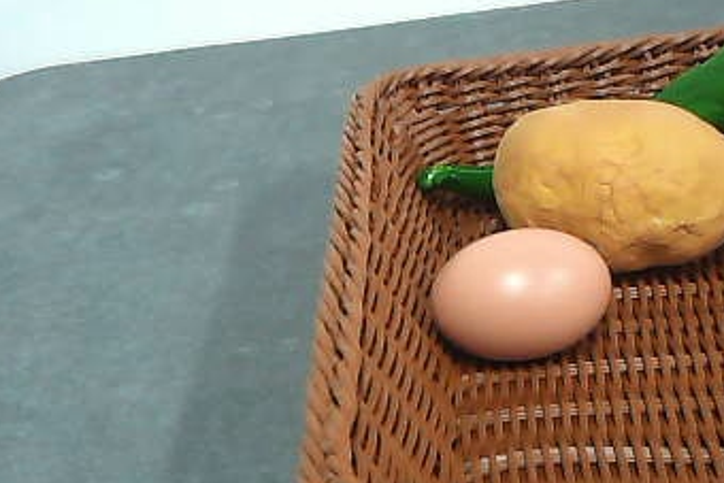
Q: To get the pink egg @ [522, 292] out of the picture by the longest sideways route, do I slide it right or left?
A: left
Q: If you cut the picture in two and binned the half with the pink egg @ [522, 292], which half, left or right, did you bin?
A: right
